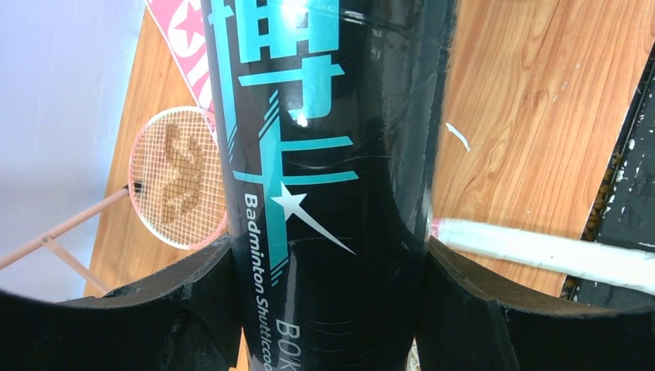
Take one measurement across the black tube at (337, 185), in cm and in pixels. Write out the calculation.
True size ≈ 5.2 cm
Opposite edges: (225, 185), (431, 185)
Apparent size = 431 - 225 = 206 px
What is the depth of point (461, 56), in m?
0.301
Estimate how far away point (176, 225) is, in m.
0.473
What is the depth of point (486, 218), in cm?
28.3
